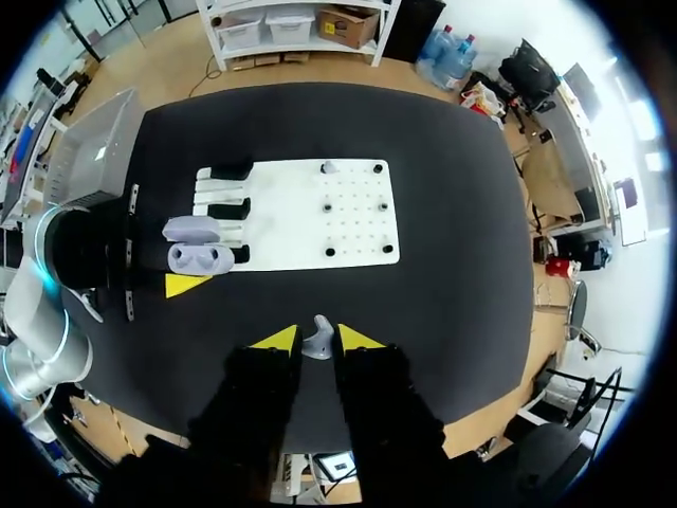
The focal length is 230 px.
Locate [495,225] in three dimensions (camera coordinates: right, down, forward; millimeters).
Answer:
(328, -40, 339)

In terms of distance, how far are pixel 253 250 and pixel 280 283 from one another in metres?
0.058

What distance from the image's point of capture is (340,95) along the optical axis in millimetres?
341

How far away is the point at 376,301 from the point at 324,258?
0.095m

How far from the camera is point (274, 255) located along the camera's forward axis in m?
0.292

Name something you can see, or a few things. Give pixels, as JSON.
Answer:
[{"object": "held earbud", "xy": [316, 340]}]

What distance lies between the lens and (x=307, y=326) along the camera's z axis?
29.2cm

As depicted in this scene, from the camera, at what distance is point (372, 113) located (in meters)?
0.341

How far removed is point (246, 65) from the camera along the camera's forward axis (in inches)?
45.15

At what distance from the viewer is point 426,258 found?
12.48 inches

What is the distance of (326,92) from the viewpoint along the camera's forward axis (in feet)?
1.115

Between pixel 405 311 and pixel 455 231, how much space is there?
157 millimetres

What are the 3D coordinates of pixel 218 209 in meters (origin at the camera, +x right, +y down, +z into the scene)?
(-0.140, -0.050, 0.268)

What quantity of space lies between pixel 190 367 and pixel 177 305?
0.102 metres

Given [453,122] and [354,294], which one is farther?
[453,122]

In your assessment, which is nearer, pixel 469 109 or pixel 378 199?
pixel 378 199

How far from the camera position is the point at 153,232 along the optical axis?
0.285 meters

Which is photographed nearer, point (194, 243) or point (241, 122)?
point (194, 243)
